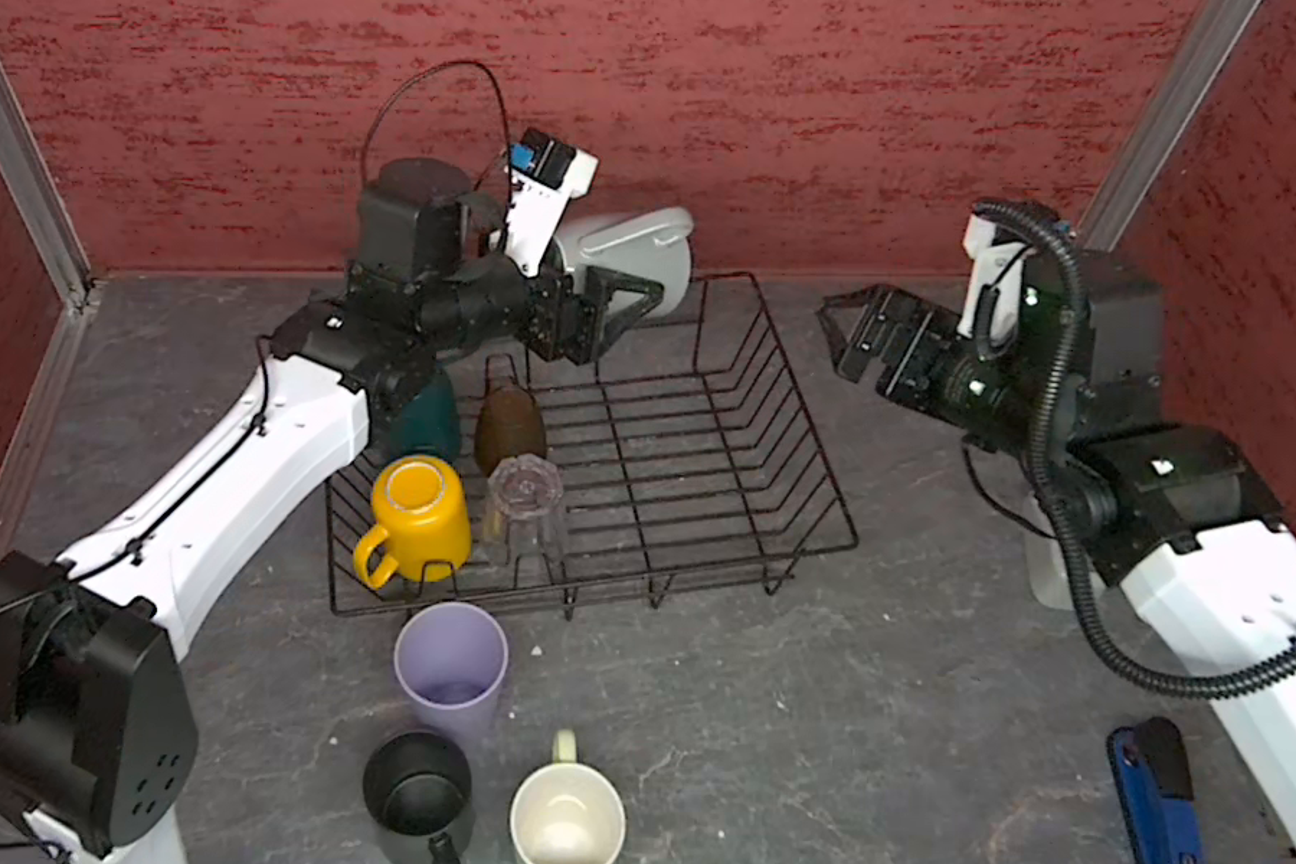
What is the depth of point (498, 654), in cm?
80.8
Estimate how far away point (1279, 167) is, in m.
0.951
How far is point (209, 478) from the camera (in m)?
0.528
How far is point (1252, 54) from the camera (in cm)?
98.2
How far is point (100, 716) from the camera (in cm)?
45.9
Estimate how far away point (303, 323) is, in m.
0.621
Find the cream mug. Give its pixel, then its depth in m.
(569, 822), 0.827 m
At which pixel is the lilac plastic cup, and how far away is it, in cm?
(452, 655), 83.2 cm
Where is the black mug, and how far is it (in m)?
(418, 789), 0.842 m
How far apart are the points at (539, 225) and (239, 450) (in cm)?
26.5
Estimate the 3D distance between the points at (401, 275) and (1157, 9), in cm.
83.7
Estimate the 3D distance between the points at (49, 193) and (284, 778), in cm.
70.4
